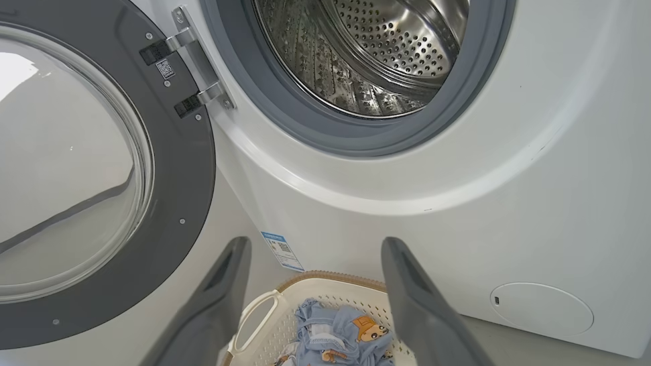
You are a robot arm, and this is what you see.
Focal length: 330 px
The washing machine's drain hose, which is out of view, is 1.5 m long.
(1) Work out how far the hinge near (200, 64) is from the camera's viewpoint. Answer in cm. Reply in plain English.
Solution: In this image, the depth of the hinge near (200, 64) is roughly 41.1 centimetres.
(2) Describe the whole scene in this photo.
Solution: A white front-loading washing machine stands with its round door swung open to the left, showing a shiny metal drum. Below it is a cream laundry basket holding blue printed fabric. Two dark gripper fingers reach in from the bottom edge of the photo.
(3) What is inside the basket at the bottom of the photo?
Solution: Blue clothing or fabric with a cartoon-like print
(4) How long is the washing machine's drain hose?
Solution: The drain hose is 1.5 m long.
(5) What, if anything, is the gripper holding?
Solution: Nothing
